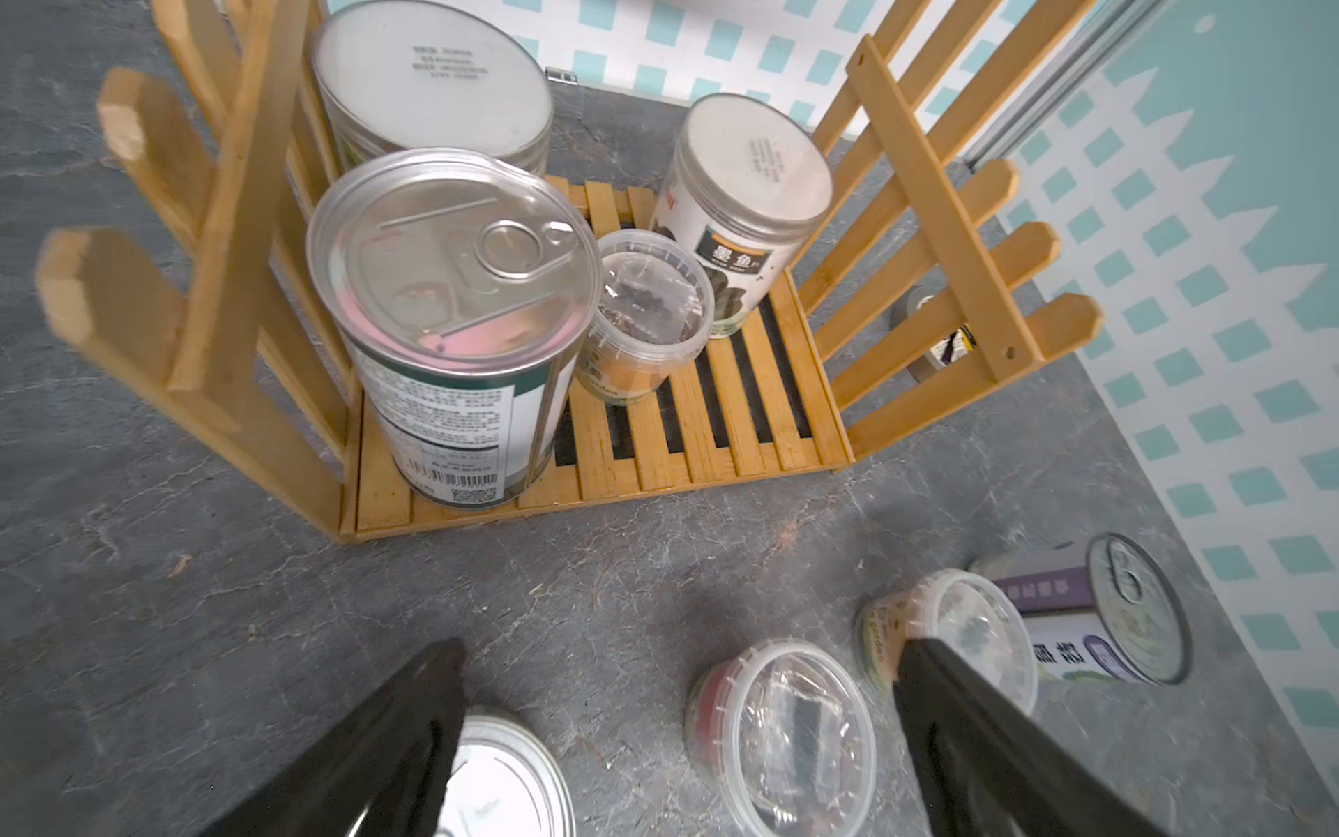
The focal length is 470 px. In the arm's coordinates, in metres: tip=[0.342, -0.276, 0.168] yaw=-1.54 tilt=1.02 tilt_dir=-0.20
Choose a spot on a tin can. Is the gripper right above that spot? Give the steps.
Tin can: pixel (746, 193)
Where the gripper would land: (562, 680)
Gap right in the picture: about 0.045 m
Gap up in the picture: about 0.189 m
Picture right, in the arm's axes = (cos(yaw), sin(yaw)) = (cos(-1.54), sin(-1.54)) = (0.031, -1.000)
Picture up, in the arm's axes = (-sin(yaw), cos(yaw)) = (1.000, 0.031)
Move = gap right * picture right + gap up * picture up = 0.045 * (0.031, -1.000) + 0.189 * (1.000, 0.031) = (0.190, -0.039) m
Target = tip + move = (0.342, -0.276) + (0.190, -0.039) = (0.532, -0.315) m
Length of the move = sqrt(0.190^2 + (-0.039)^2) = 0.194 m
Lined up (within 0.02 m)? 0.194 >= 0.02, so no
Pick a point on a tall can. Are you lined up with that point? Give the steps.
Tall can: pixel (1095, 600)
Where the gripper would land: (562, 680)
Gap right in the picture: about 0.266 m
Gap up in the picture: about 0.035 m
Picture right, in the arm's axes = (cos(yaw), sin(yaw)) = (cos(-1.54), sin(-1.54)) = (0.031, -1.000)
Picture up, in the arm's axes = (-sin(yaw), cos(yaw)) = (1.000, 0.031)
Move = gap right * picture right + gap up * picture up = 0.266 * (0.031, -1.000) + 0.035 * (1.000, 0.031) = (0.043, -0.265) m
Target = tip + move = (0.342, -0.276) + (0.043, -0.265) = (0.385, -0.541) m
Length of the move = sqrt(0.043^2 + (-0.265)^2) = 0.268 m
Lined up (within 0.02 m)? 0.268 >= 0.02, so no
